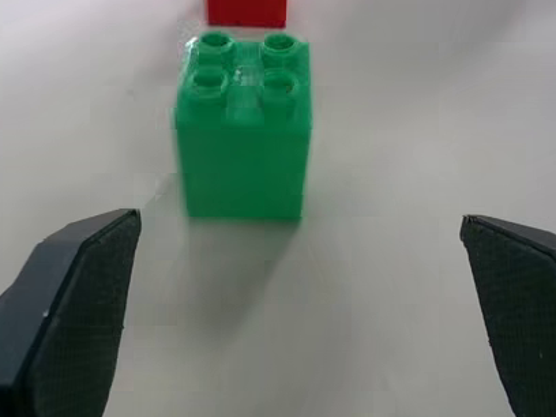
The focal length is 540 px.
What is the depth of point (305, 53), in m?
0.144
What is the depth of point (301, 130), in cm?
13.0
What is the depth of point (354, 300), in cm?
13.7
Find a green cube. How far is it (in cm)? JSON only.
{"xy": [244, 102], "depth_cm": 13.5}
